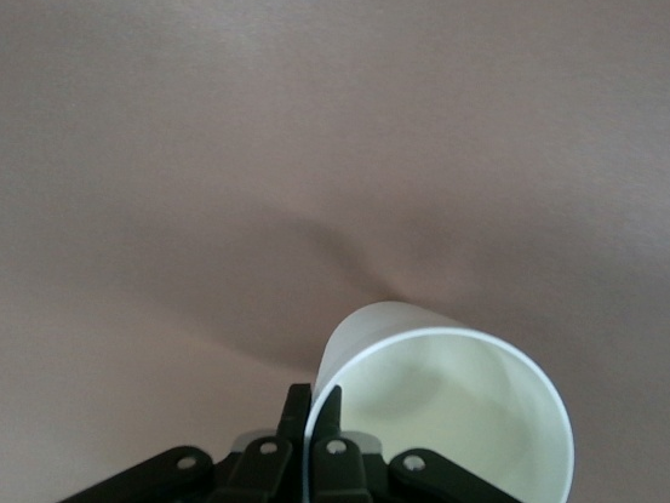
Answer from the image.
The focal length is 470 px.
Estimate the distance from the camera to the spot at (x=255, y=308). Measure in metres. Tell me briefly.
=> About 0.233 m from the camera.
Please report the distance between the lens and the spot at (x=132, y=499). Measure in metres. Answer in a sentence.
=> It's roughly 0.099 m from the lens.
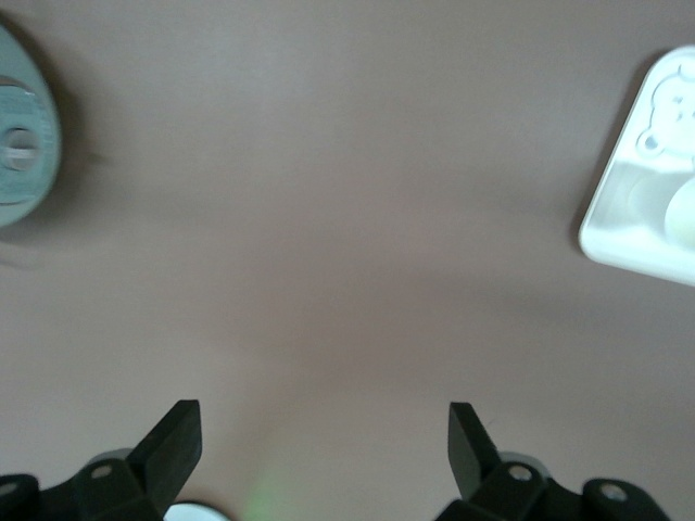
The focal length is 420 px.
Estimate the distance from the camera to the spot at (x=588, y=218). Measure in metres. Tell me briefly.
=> About 0.456 m from the camera.
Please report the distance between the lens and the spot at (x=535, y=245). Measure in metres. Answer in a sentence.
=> It's roughly 0.481 m from the lens.
